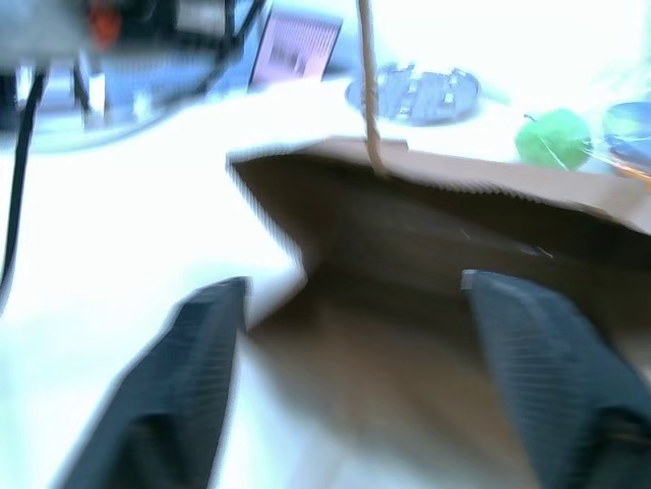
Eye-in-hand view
How much distance separates the camera from point (328, 466)?
Answer:
18.8 centimetres
Figure out the depth difference between point (599, 167) and the closer point (184, 371)
Answer:
34.1 centimetres
Camera-to-point (170, 340) range?
Answer:
7.0 centimetres
Find the distance between point (47, 55) and the camera.
Answer:
16.6 centimetres
What distance separates point (645, 137) from the camera?
Answer:
39.3 centimetres
Next, the distance between point (47, 55) and point (599, 167).
Answer:
46.5 centimetres
Check: point (190, 324) nearer than 20 centimetres to camera? True or false?
Answer:
True
